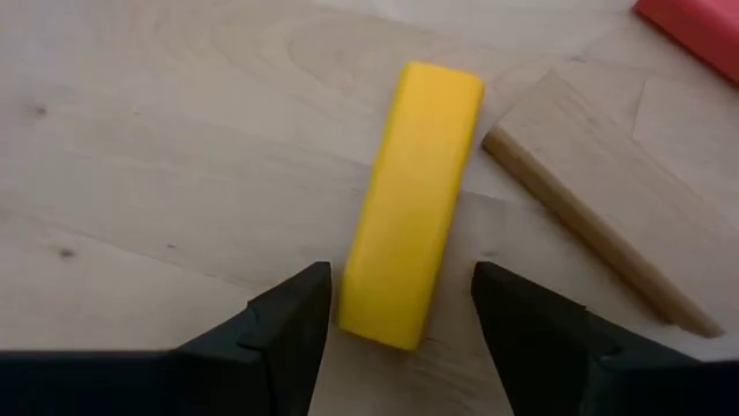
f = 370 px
| the yellow block located at <412, 201> span across | 23mm |
| the tan block located at <589, 225> to the red block located at <693, 27> straight line | 62mm |
| the yellow block located at <412, 201> size along longest axis | 73mm |
